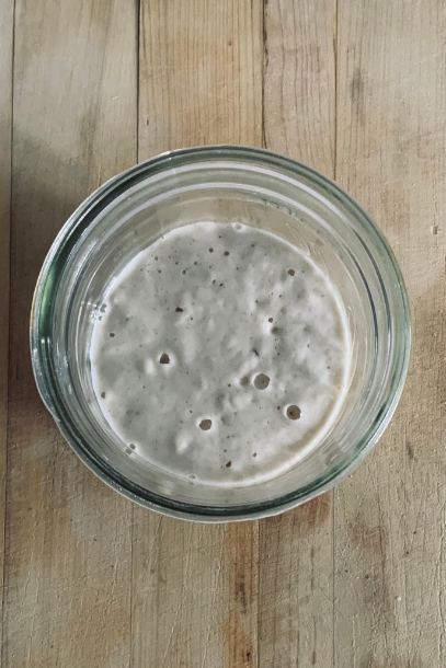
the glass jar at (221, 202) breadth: 11.6 cm
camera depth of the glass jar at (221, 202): 35.2 cm
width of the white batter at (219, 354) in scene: 8.4 cm
